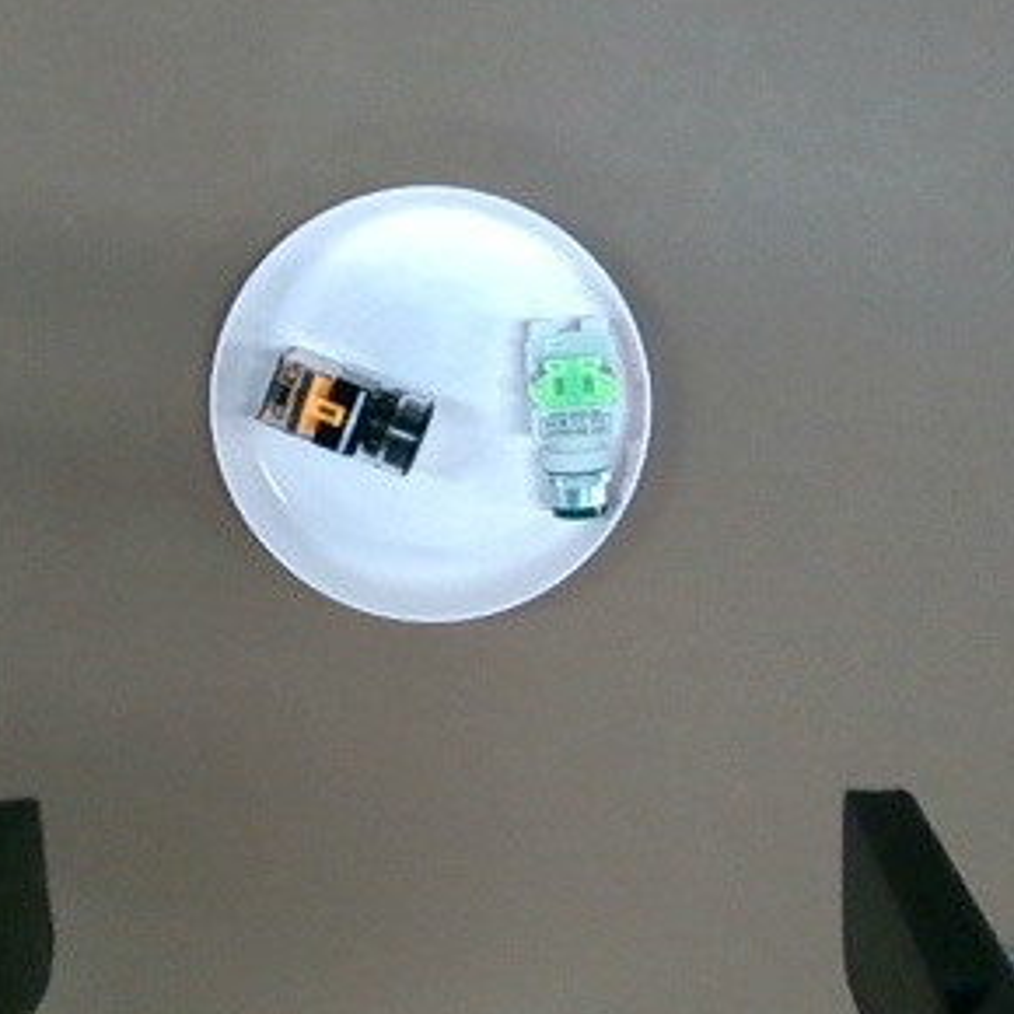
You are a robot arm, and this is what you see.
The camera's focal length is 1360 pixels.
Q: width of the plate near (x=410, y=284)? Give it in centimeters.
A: 18.3
